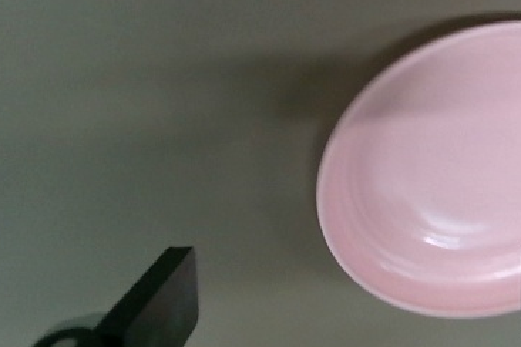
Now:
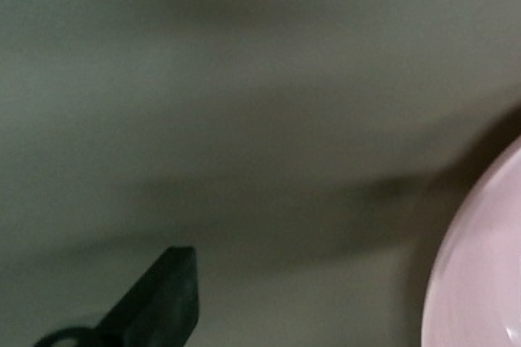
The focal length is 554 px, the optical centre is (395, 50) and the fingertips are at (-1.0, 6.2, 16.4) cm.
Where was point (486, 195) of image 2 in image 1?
[374, 94]
